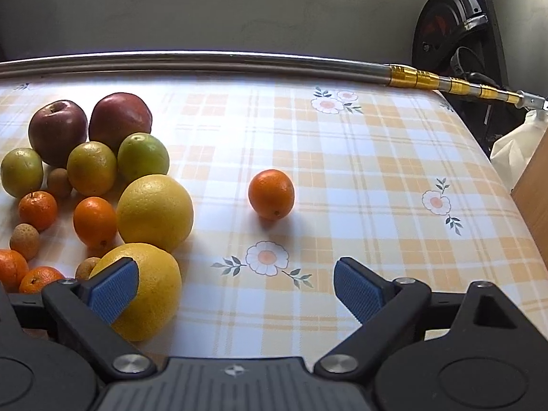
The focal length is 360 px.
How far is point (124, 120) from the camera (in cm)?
30.6
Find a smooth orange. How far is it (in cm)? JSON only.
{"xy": [95, 226], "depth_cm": 24.2}
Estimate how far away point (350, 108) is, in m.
0.400
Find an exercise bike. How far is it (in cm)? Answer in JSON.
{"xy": [457, 35], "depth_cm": 84.1}
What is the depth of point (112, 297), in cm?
11.0
